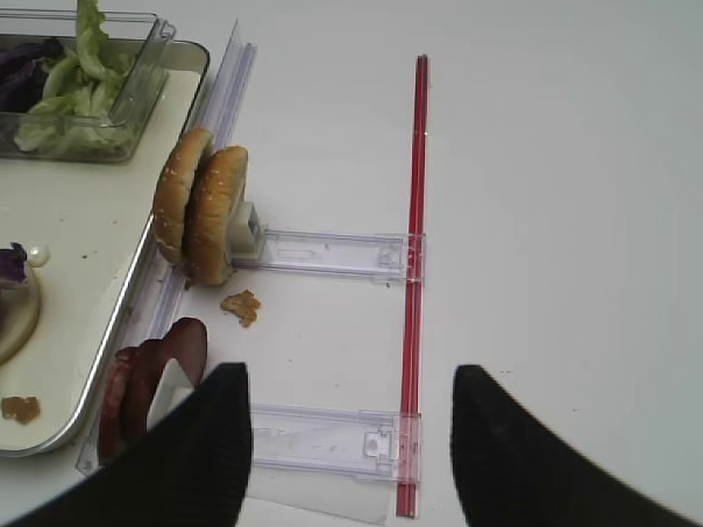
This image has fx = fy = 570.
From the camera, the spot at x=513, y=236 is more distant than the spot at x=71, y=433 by 0.09 m.
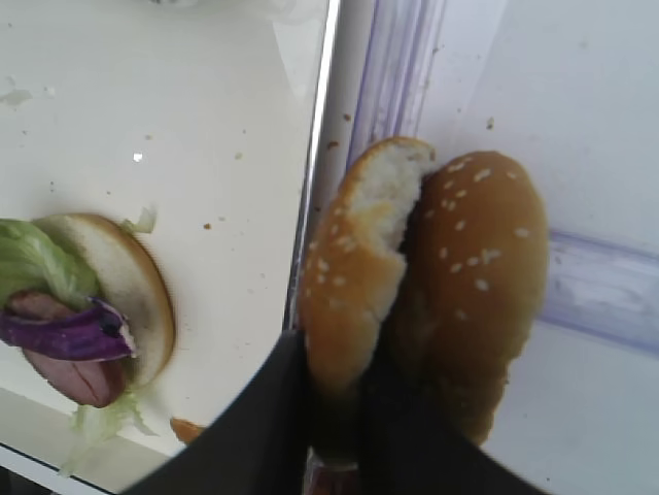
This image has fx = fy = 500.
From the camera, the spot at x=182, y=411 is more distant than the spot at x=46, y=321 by 0.06 m.
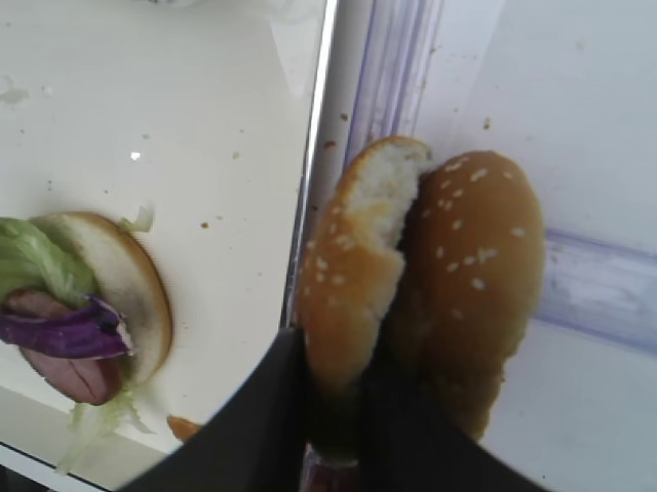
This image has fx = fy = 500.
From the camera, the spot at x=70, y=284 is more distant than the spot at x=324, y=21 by 0.04 m.
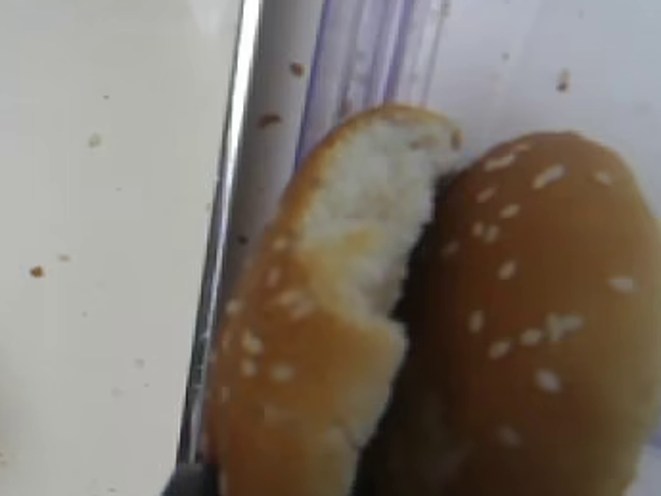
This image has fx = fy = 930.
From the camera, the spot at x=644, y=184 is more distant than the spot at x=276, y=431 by 0.08 m.
